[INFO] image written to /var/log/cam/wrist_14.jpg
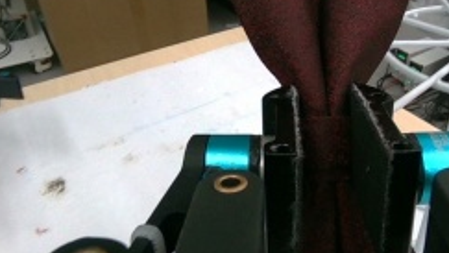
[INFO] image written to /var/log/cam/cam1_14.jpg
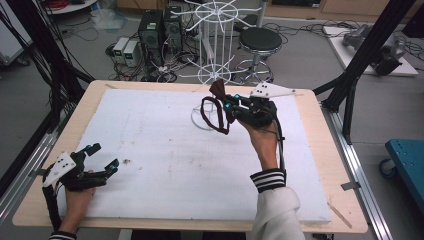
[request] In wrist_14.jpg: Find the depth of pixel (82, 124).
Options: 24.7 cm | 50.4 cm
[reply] 50.4 cm
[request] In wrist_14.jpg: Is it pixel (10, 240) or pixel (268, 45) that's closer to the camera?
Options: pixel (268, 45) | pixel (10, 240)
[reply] pixel (268, 45)
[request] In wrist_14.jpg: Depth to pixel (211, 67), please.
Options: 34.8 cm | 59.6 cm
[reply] 59.6 cm
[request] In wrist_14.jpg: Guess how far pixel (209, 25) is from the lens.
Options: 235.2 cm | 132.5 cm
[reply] 235.2 cm
